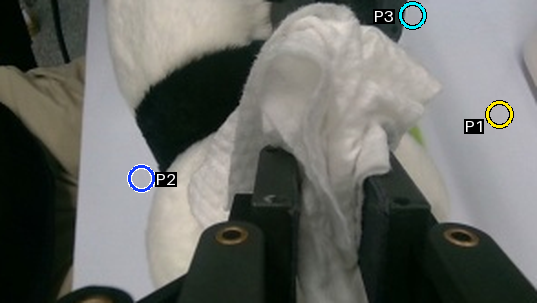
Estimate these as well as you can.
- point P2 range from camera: 25.9 cm
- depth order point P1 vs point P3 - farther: point P3
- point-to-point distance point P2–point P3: 25.7 cm
